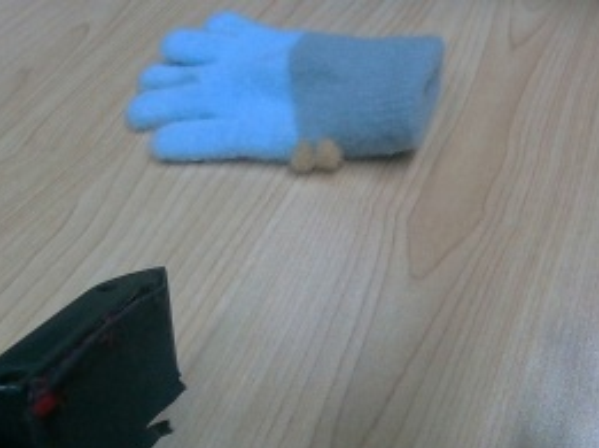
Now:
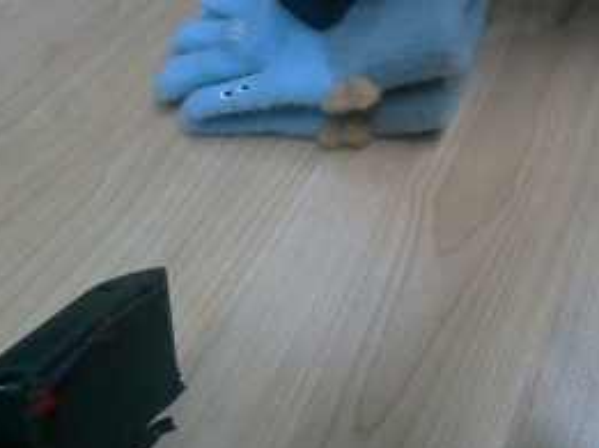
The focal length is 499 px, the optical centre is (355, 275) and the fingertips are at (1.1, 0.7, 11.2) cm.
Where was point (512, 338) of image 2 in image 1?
[485, 365]
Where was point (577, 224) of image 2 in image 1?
[549, 243]
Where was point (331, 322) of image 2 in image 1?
[305, 352]
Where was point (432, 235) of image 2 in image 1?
[405, 260]
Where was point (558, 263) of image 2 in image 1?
[531, 284]
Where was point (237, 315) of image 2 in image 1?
[214, 342]
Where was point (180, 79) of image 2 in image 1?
[149, 114]
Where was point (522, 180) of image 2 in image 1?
[494, 200]
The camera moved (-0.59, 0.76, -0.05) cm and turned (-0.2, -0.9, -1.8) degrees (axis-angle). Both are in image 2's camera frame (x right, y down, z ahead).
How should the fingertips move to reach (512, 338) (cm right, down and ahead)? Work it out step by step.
In image 1: (485, 365)
Lens distortion: small
With the camera's turn undone = (485, 365) rotated by (0.2, 0.9, 1.8) degrees = (490, 368)
Parallax in y = 368 − 338 = 30 px
Pixels from centre = 368 − 275 = 93 px
Depth = (focal length × move down − pixels from centre × move ahead) ÷ parallax = (499 × 0.76 − 93 × (-0.05)) ÷ 30 = (379.24 − (-4.65)) ÷ 30 = 383.89 ÷ 30 = 12.8 cm
Right of the camera = (x − centre x) × depth ÷ focal length = (512 − 355) × 12.8 ÷ 499 = 4.0 cm
Down from the camera = (y − centre y) × depth ÷ focal length = (338 − 275) × 12.8 ÷ 499 = 1.6 cm
From the fingertips = (right, down, depth) − fingertips = (4.0, 1.6, 12.8) − (1.1, 0.7, 11.2) = (2.9, 0.9, 1.6) cm
Would closing now pinch that exact spot? maybe
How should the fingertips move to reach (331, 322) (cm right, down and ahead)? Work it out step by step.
In image 1: (305, 352)
Lens distortion: small
With the camera's turn undone = (305, 352) rotated by (0.2, 0.9, 1.8) degrees = (311, 349)
Parallax in y = 349 − 322 = 27 px
Pixels from centre = 349 − 275 = 74 px
Depth = (focal length × move down − pixels from centre × move ahead) ÷ parallax = (499 × 0.76 − 74 × (-0.05)) ÷ 27 = (379.24 − (-3.7)) ÷ 27 = 382.94 ÷ 27 = 14.2 cm
Right of the camera = (x − centre x) × depth ÷ focal length = (331 − 355) × 14.2 ÷ 499 = -0.7 cm
Down from the camera = (y − centre y) × depth ÷ focal length = (322 − 275) × 14.2 ÷ 499 = 1.3 cm
From the fingertips = (right, down, depth) − fingertips = (-0.7, 1.3, 14.2) − (1.1, 0.7, 11.2) = (-1.8, 0.6, 3.0) cm
Would closing now pinch that exact spot? no
